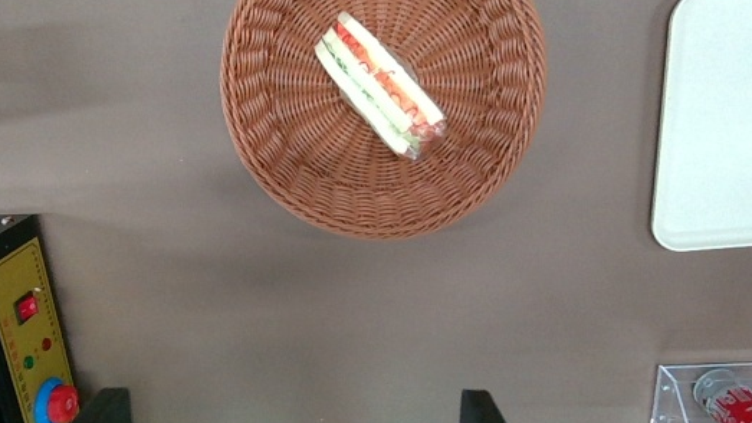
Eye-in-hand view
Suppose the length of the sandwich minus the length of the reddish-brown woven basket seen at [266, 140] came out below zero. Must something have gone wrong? No
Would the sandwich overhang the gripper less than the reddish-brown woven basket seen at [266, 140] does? Yes
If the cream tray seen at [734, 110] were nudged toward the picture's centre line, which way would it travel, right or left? Left
